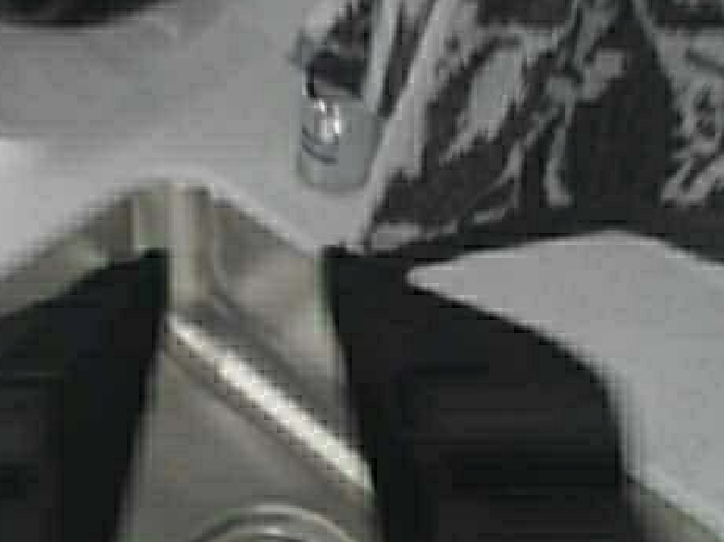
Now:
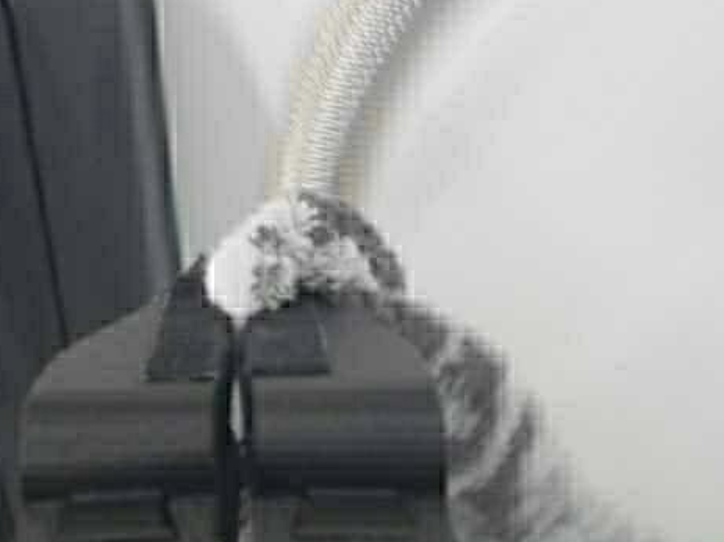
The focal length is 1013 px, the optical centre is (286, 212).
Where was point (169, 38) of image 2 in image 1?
out of view
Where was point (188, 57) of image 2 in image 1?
out of view
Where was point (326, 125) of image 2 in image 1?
out of view
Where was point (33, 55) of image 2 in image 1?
out of view
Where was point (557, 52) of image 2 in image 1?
out of view
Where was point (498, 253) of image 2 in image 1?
out of view
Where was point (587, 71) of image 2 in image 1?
out of view
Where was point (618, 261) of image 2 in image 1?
out of view
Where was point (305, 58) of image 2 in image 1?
out of view
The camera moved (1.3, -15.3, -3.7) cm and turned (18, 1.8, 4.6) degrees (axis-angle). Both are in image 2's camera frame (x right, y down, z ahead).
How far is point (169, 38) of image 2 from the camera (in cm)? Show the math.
Match in image 1: out of view, so can't triangulate
Depth ≈ 39.5 cm
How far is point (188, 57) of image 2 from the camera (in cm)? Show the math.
Match in image 1: out of view, so can't triangulate
Depth ≈ 39.3 cm
